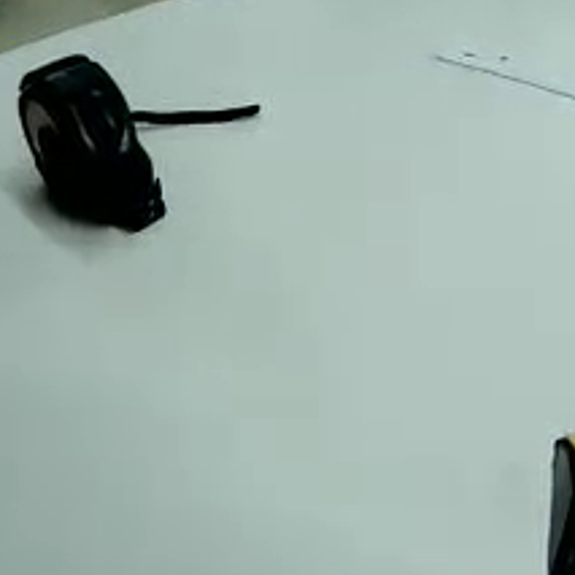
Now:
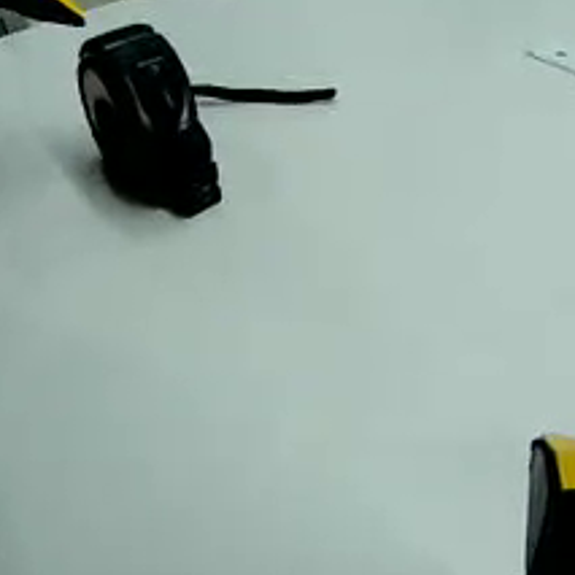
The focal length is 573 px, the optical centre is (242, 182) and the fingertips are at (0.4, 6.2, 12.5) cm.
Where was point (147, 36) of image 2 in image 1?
[84, 65]
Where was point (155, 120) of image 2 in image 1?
[98, 143]
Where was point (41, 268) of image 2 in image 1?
out of view
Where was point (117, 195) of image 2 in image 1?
[64, 219]
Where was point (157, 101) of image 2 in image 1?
[100, 124]
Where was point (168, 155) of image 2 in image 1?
[112, 175]
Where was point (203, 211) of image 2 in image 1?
[149, 227]
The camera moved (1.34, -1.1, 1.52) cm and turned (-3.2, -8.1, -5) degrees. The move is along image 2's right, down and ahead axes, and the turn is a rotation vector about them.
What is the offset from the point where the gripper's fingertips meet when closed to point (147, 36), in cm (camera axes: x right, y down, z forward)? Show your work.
Same point in image 1: (84, 65)
Lens distortion: too large to triangulate
Estimated depth: about 30.2 cm
Right of the camera: about -5.2 cm
Down from the camera: about -7.9 cm
Offset = (right, down, depth) - fingertips = (-5.2, -7.9, 30.2) - (0.4, 6.2, 12.5) = (-5.6, -14.1, 17.7) cm
Would the fingertips close on that exact spot? no
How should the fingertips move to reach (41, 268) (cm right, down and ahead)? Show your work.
Same point in image 1: out of view, so can't triangulate
Estimated depth: about 27.4 cm
Right of the camera: about -10.1 cm
Down from the camera: about 4.4 cm
Offset = (right, down, depth) - fingertips = (-10.1, 4.4, 27.4) - (0.4, 6.2, 12.5) = (-10.5, -1.8, 14.9) cm
Would the fingertips close on that exact spot? no
